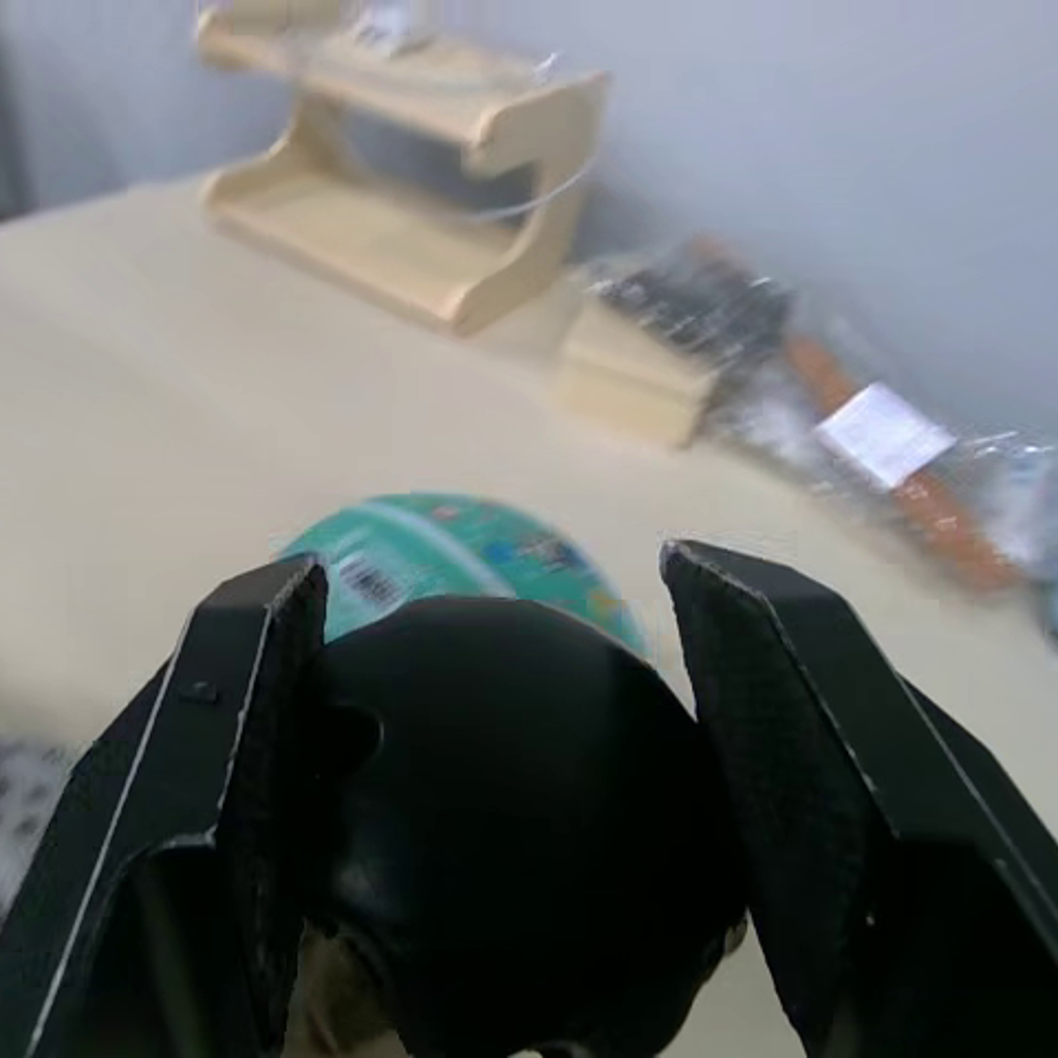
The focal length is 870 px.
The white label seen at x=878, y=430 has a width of 0.062 m.
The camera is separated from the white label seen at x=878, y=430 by 0.545 m.
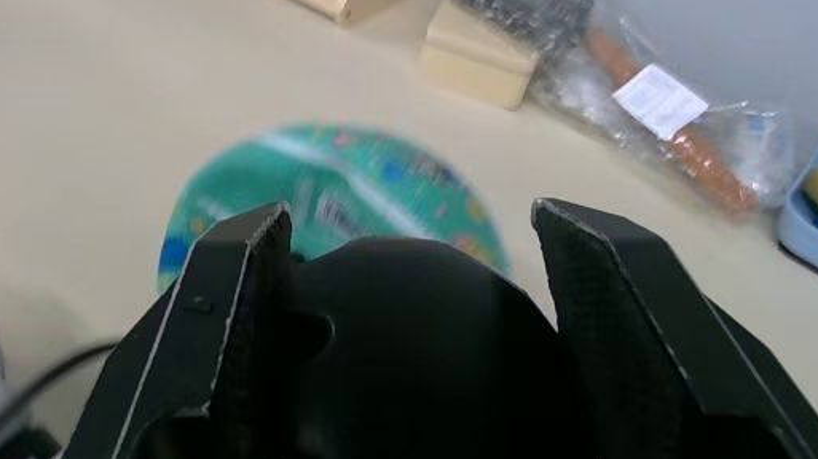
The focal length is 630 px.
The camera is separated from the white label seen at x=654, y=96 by 0.536 m.
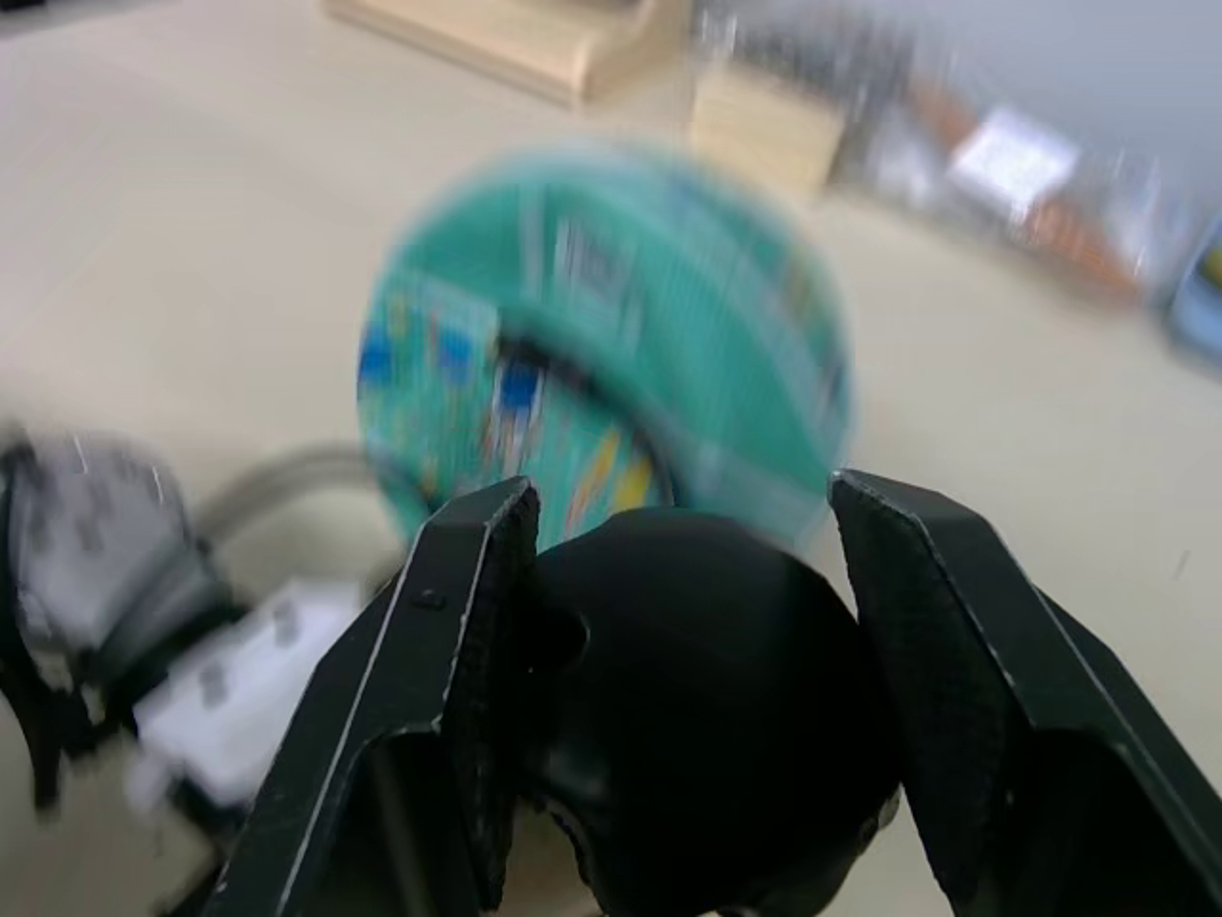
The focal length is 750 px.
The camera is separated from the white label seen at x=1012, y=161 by 0.476 m.
